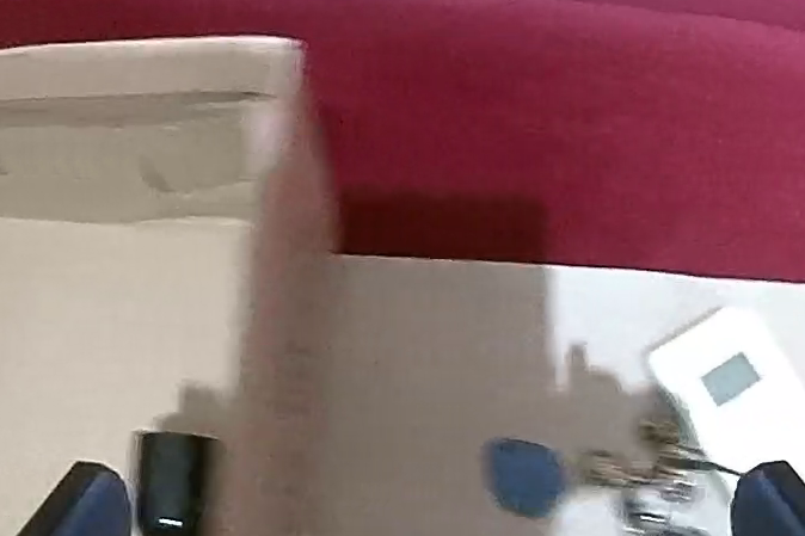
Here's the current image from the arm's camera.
If the arms must not cross, with one working from the image's left and the other from its right, which object goes to the left arm, the white remote or the blue key fob?
The blue key fob
If the camera had to face away from the white remote, which way would it rotate, left or right?
Left
Which of the image's two halves, right or left, should you print if you want the blue key fob out of the print?
Left
